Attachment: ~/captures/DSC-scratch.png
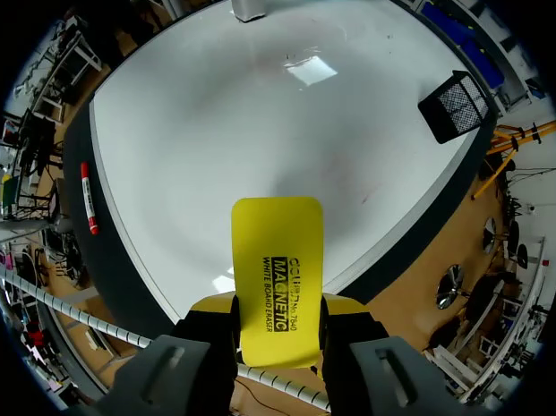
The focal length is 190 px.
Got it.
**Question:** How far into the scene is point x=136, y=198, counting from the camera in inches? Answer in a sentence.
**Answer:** Point x=136, y=198 sits 7.8 inches from the camera.

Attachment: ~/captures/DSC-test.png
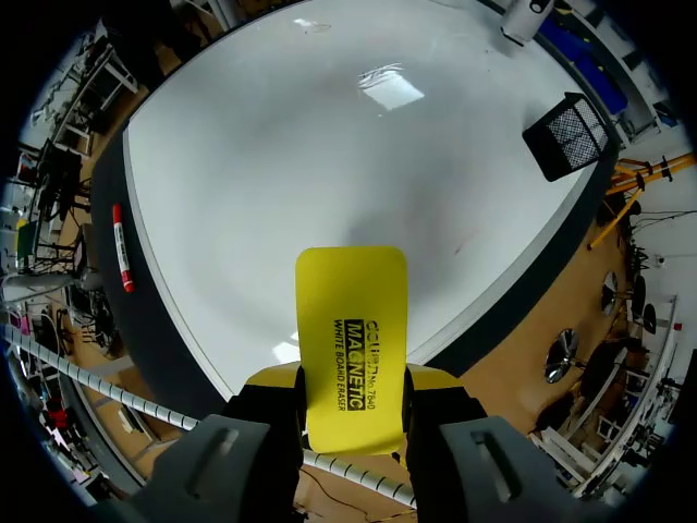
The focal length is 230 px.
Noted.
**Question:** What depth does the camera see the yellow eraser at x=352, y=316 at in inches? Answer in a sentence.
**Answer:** The picture puts the yellow eraser at x=352, y=316 at a depth of 3.5 inches.

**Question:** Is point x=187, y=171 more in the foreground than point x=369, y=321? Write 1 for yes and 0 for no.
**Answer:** 0

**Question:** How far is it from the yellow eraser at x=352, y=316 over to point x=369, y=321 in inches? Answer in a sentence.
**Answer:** In the real scene, the yellow eraser at x=352, y=316 and point x=369, y=321 are separated by 0.3 inches, point to point.

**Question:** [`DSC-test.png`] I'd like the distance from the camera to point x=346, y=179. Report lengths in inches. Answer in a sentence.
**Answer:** Point x=346, y=179 is at a depth of 7.7 inches.

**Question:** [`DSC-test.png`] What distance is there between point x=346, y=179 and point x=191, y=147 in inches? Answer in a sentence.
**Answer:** The vector from point x=346, y=179 to point x=191, y=147 has a length of 7.9 inches.

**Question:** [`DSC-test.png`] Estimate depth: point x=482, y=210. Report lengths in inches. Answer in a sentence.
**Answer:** Along the camera's viewing axis, point x=482, y=210 is 7.6 inches out.

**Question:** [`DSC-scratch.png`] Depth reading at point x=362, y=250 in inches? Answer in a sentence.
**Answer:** Relative to the camera, point x=362, y=250 sits at a depth of 7.5 inches.

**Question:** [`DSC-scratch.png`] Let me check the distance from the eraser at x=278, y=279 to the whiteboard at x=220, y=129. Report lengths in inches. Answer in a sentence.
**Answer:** The segment joining the eraser at x=278, y=279 and the whiteboard at x=220, y=129 has a length of 7.1 inches.

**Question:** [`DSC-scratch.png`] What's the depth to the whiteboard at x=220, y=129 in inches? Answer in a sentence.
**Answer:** The whiteboard at x=220, y=129 is at a depth of 7.8 inches.

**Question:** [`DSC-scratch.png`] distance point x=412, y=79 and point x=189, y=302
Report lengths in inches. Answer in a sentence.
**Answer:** The distance separating point x=412, y=79 and point x=189, y=302 is roughly 18.5 inches.

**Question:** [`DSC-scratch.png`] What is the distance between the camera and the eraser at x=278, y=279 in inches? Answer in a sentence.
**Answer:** The eraser at x=278, y=279 sits 3.4 inches from the camera.

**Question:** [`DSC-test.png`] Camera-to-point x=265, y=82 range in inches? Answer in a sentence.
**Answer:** The range from the camera to point x=265, y=82 is 7.8 inches.

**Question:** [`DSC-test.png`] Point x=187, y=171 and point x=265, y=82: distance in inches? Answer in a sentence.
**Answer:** Point x=187, y=171 and point x=265, y=82 are 5.6 inches apart.

